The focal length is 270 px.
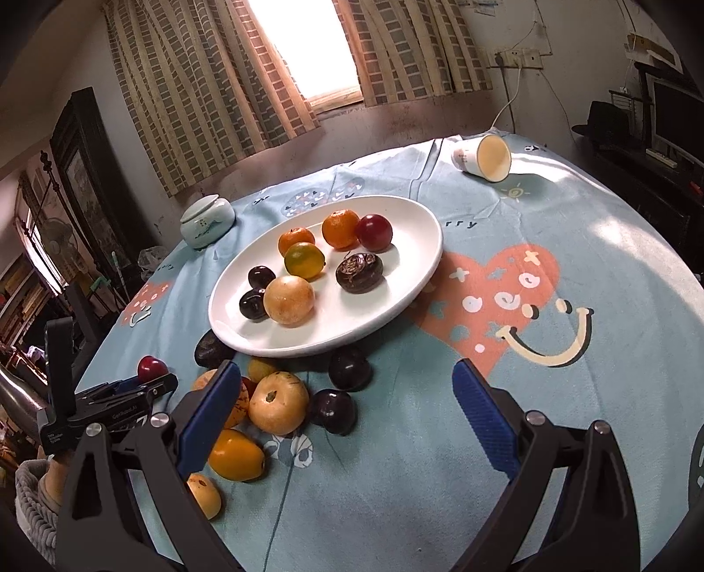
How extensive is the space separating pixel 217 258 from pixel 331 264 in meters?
0.266

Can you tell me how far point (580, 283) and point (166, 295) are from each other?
590 mm

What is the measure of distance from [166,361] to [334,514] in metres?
0.275

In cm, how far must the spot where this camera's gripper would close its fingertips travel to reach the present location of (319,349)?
5.2

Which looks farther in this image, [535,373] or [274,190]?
[274,190]

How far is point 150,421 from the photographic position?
0.197 ft

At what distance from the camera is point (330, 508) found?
0.120m

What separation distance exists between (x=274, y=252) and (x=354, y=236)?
12.1 centimetres

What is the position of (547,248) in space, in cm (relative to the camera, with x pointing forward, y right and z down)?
(20.3, 18.8, -3.7)

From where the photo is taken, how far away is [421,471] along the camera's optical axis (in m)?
0.123

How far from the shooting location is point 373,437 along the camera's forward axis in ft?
0.493

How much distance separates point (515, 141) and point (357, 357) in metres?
0.540

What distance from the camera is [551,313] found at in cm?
15.9

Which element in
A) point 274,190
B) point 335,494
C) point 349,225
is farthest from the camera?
point 274,190

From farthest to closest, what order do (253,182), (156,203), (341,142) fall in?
(156,203) > (253,182) > (341,142)

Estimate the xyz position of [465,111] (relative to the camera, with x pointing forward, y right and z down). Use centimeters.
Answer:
(82.1, 45.6, -68.6)

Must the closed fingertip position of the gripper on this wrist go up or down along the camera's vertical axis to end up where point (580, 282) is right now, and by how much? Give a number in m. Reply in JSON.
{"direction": "up", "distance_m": 0.040}

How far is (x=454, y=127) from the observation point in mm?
876

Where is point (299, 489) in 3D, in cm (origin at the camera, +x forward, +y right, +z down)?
(13.5, -3.1, 12.8)

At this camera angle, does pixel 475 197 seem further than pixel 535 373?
Yes

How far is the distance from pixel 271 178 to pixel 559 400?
1259 millimetres

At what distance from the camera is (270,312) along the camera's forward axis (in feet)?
0.756

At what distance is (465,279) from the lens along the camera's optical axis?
22.1cm

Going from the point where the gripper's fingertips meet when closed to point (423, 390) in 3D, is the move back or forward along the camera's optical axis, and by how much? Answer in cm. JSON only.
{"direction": "forward", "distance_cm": 3.4}

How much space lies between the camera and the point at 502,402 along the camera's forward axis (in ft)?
0.243

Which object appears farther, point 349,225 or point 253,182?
point 253,182

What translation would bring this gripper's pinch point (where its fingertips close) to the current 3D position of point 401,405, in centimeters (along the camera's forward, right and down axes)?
(3.2, 3.3, 3.9)
